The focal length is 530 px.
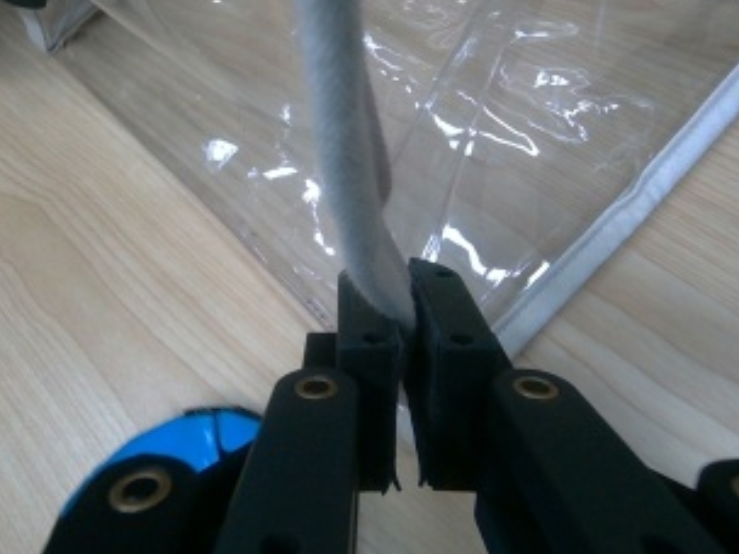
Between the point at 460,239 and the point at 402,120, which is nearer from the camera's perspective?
the point at 460,239

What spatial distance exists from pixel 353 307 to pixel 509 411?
3.3 centimetres

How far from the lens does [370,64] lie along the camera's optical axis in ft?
0.692

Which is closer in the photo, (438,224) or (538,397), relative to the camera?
(538,397)

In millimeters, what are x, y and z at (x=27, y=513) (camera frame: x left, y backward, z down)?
(101, -150, 70)

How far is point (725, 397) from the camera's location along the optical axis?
0.144 m

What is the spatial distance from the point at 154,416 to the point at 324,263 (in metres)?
0.072

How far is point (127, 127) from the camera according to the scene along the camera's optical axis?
0.699ft

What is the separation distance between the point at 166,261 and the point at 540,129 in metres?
0.139

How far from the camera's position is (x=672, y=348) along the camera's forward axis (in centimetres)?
15.1

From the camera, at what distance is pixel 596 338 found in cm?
15.4

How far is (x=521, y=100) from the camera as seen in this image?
19.4 centimetres

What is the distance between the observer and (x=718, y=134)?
0.179 metres

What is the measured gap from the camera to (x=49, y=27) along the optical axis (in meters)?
0.240

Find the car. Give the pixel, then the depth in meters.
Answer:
(181, 441), 0.122 meters

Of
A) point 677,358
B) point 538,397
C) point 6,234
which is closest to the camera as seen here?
point 538,397

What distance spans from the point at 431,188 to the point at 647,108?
3.15 inches

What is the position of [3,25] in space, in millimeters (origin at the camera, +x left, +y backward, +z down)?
(184, -255, -126)
